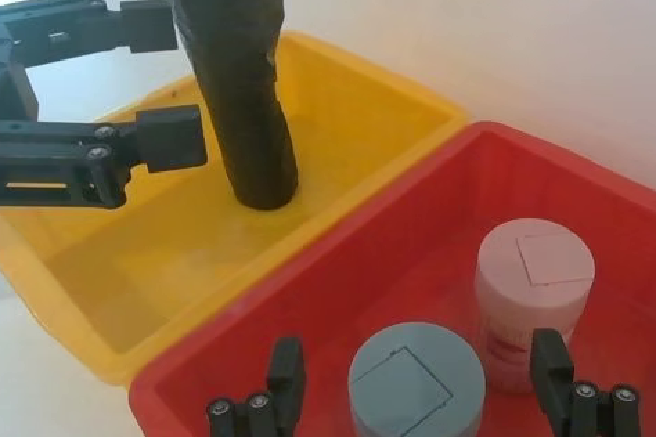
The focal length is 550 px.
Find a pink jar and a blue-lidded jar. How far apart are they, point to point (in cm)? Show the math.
Pink jar: pixel (533, 296), depth ≈ 22.5 cm
Blue-lidded jar: pixel (415, 394), depth ≈ 19.2 cm
Difference in the image plane ≈ 5.8 cm
Depth difference = 22.5 − 19.2 = 3.3 cm
Distance = √(difference in the image plane² + depth difference²) = √(5.8² + 3.3²) = 6.7 cm
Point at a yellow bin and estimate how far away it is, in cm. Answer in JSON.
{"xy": [366, 103], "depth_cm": 38.3}
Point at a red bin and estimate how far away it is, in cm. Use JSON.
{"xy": [613, 179], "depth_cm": 29.6}
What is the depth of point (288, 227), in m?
0.364
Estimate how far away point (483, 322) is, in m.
0.251
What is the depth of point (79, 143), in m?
0.141
